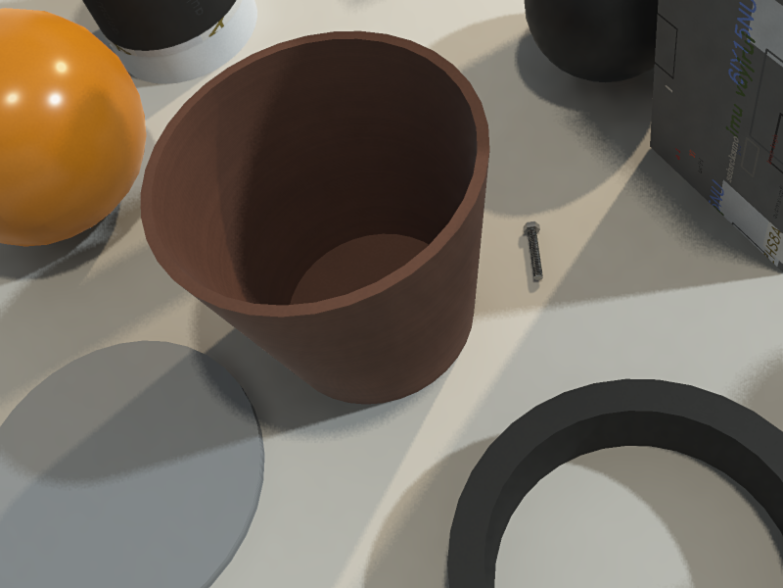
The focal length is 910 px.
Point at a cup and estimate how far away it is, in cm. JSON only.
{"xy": [330, 208], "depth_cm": 29.2}
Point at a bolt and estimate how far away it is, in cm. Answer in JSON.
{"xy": [534, 249], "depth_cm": 28.8}
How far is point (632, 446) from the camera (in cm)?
25.2
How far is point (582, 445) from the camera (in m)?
0.25
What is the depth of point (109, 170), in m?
0.30
